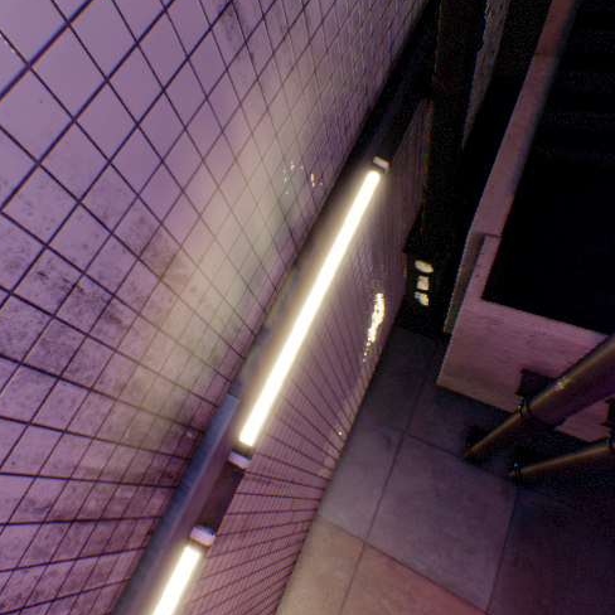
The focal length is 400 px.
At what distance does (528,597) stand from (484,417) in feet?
6.66

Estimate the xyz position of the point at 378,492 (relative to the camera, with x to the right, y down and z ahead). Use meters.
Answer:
(0.95, 2.53, 5.74)

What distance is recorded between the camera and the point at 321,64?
6.24ft

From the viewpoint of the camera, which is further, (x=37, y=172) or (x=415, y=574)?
(x=415, y=574)

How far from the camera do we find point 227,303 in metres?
1.81

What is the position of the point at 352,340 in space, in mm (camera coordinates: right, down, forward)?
(463, 353, 4406)

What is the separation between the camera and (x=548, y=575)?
16.7 ft

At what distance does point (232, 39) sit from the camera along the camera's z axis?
1.30m

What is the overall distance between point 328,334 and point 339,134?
1677mm

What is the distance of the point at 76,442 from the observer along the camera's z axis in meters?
1.23

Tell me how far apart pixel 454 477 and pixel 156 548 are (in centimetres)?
479

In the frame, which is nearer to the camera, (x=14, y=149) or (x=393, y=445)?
(x=14, y=149)

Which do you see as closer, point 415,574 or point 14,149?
point 14,149

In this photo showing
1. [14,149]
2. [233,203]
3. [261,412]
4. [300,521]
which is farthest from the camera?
[300,521]

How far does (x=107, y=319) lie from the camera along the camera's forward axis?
3.90 feet

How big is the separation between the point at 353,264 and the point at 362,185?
73cm

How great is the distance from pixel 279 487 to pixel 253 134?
3.04m

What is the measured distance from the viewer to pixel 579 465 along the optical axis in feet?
11.4

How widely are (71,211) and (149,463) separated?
1.12m

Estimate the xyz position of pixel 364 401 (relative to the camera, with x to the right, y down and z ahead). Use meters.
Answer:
(0.84, 1.42, 6.28)

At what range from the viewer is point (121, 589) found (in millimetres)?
1757

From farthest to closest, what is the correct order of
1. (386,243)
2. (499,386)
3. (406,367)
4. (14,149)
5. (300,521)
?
(406,367) > (300,521) > (386,243) > (499,386) > (14,149)

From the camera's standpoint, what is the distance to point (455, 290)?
3963 mm
